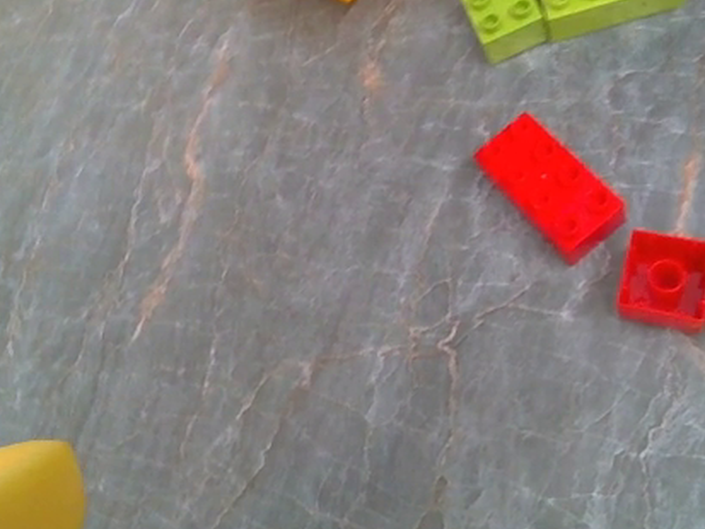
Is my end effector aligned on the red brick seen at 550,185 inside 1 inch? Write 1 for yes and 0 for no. 0
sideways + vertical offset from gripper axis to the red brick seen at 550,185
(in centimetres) right by 5.8 centimetres, then down by 3.7 centimetres
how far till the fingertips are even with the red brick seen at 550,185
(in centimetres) 19.6 centimetres
